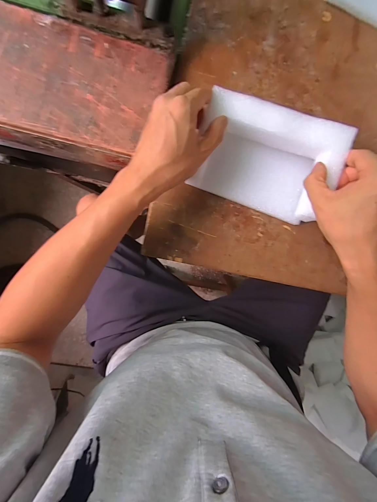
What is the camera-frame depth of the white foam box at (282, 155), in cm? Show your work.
Edges: (202, 125), (343, 169)
Physical size across the view ≈ 19.1 cm
Size in pixels = sqrt((343 - 202)^2 + (169 - 125)^2) = 148 px
Focal length ≈ 250 px
Depth = focal length * physical size / size in pixels = 250 * 19.1 / 148 = 32.3 cm
